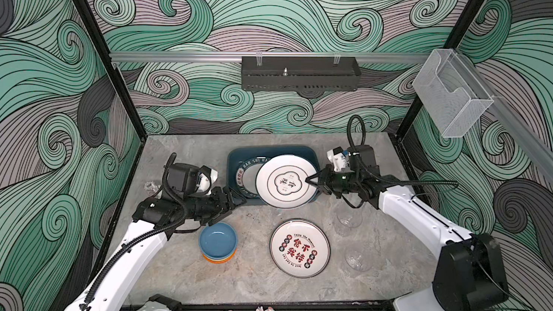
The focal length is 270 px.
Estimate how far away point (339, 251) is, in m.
0.899
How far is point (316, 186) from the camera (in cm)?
79.9
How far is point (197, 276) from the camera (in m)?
0.844
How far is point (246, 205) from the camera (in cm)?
100.8
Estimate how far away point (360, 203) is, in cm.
69.6
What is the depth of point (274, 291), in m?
0.814
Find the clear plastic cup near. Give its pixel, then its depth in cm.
(356, 260), 87.3 cm
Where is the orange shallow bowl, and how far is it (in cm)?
(217, 261), 81.1 cm
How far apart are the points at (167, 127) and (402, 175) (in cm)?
105.2
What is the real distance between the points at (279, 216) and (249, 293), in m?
0.278
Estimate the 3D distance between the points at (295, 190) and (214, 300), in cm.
40.4
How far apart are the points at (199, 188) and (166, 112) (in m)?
0.628
